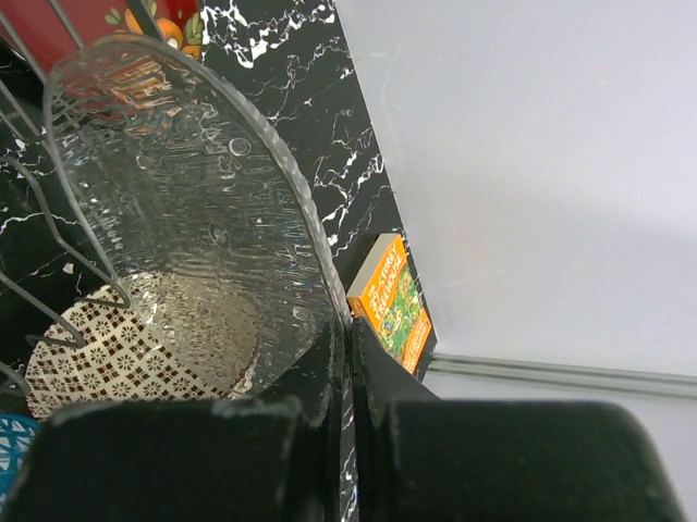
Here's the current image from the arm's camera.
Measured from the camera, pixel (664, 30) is 41 centimetres away.
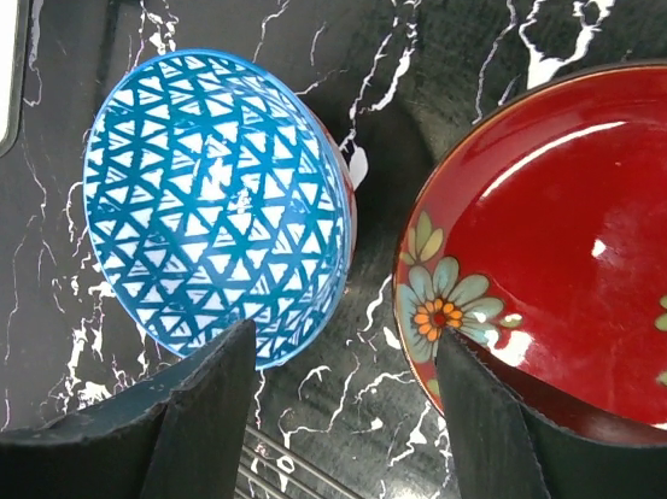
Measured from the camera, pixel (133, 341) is 29 centimetres away.
